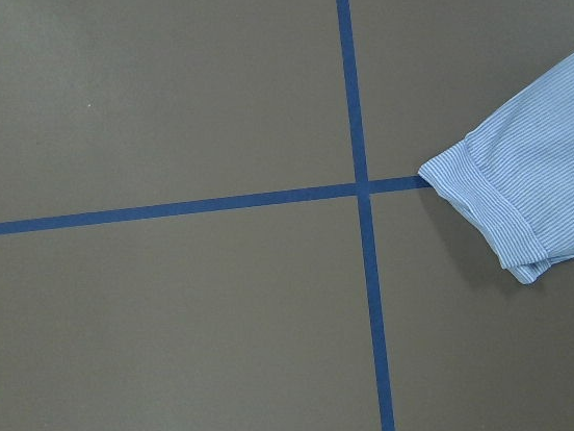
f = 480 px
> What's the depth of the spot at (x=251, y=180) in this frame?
388mm
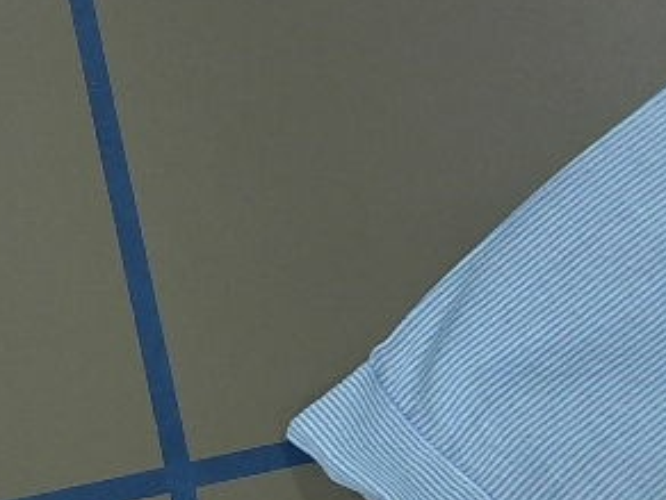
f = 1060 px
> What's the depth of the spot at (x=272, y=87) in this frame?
436mm
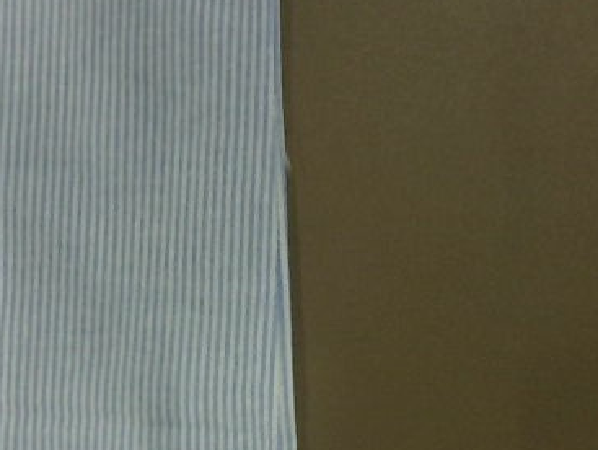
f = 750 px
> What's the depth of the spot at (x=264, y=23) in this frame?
206mm
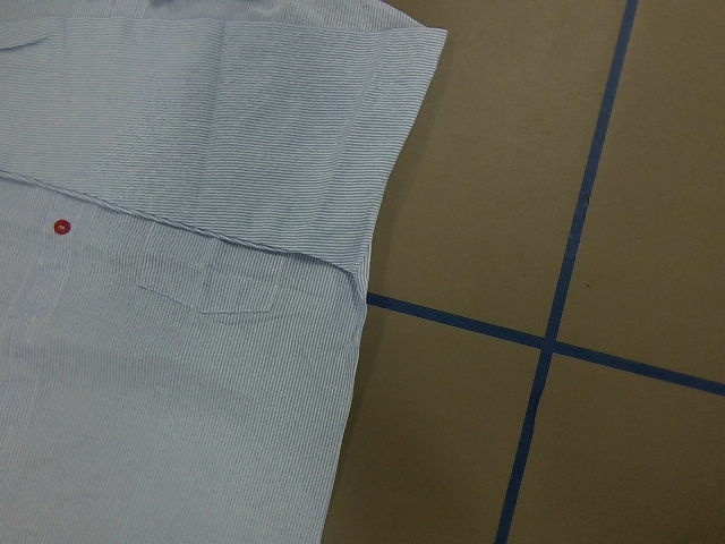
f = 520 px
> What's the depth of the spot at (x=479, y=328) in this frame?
440mm
